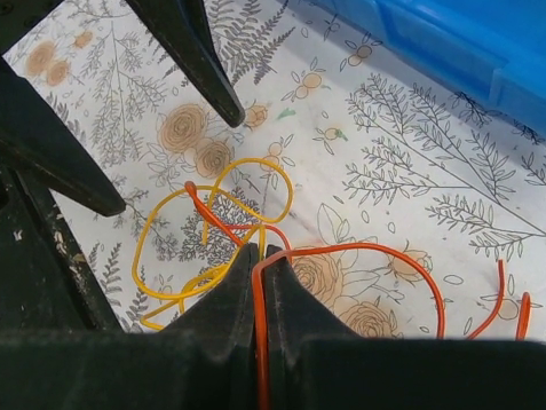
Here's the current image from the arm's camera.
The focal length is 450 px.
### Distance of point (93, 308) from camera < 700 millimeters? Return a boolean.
True

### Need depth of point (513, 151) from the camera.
224 millimeters

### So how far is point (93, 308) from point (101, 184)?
172 millimeters

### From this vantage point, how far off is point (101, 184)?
167 millimeters

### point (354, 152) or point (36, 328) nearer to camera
Point (354, 152)

